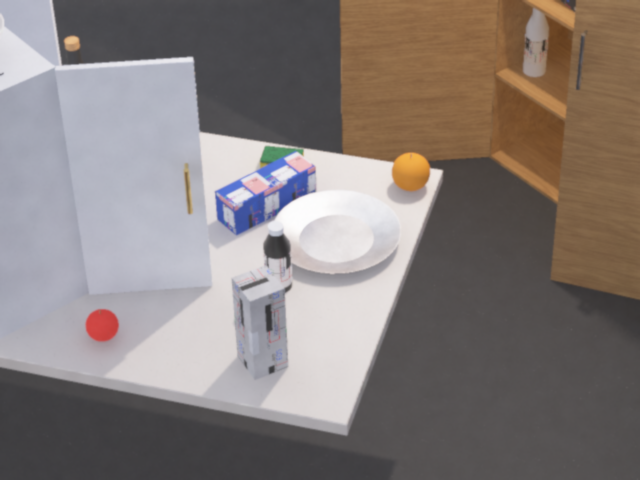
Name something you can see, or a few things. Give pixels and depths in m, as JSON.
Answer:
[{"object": "plate", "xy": [339, 231], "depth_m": 3.334}, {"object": "box", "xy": [260, 322], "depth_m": 2.935}]

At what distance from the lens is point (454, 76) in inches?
174.25

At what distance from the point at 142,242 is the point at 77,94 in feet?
1.187

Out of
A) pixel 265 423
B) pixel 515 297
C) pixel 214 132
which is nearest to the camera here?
pixel 265 423

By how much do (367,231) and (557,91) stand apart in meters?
1.216

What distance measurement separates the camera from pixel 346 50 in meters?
4.344

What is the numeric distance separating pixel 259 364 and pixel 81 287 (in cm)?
42.7

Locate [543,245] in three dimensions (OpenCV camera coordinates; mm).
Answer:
(591, 15, 4318)

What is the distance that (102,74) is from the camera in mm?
2877

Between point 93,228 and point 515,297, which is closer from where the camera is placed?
point 93,228

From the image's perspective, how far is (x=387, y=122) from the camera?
4507mm

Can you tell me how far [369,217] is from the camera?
11.022 ft

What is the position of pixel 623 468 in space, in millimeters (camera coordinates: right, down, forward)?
(691, 520, 3716)

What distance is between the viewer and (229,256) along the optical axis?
129.45 inches

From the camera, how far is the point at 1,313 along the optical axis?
3.087 metres

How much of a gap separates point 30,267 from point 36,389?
3.079 ft

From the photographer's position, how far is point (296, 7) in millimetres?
5241
